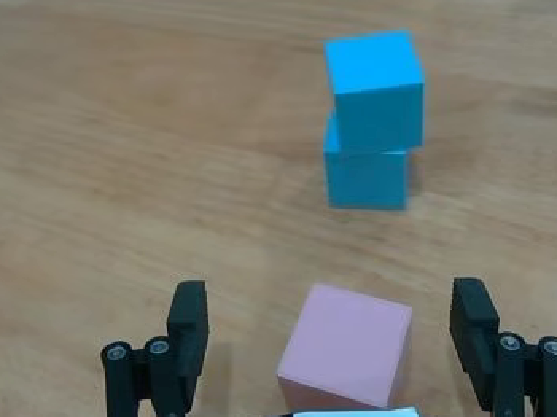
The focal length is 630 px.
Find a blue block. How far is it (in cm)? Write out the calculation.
Pixel: (377, 78)
Opposite edges: (370, 36), (386, 151)
Size in the image = sqrt((386 - 370)^2 + (151 - 36)^2) = 116 px
Actual size: about 4.1 cm
Depth = focal length * actual size / size in the image = 630 * 4.1 / 116 = 22.3 cm
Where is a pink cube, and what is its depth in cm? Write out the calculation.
Pixel: (341, 362)
Opposite edges: (288, 343), (402, 371)
Size in the image = sqrt((402 - 288)^2 + (371 - 343)^2) = 117 px
Actual size: about 3.1 cm
Depth = focal length * actual size / size in the image = 630 * 3.1 / 117 = 16.7 cm
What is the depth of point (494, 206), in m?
0.233
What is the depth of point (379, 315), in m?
0.171
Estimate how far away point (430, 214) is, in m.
0.234
